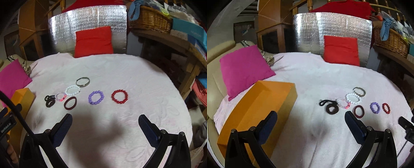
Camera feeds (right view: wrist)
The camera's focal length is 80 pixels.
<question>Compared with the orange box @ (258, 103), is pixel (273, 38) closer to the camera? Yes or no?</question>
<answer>No</answer>
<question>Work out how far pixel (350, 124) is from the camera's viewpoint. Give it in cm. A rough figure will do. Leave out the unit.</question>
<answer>8</answer>
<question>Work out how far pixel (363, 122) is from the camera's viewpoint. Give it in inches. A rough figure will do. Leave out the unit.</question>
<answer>8</answer>
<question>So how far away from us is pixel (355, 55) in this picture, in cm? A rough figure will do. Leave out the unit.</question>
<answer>69</answer>
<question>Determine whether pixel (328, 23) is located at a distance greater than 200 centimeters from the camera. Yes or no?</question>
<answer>No</answer>
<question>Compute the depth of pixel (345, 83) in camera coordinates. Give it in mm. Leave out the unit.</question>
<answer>379</answer>
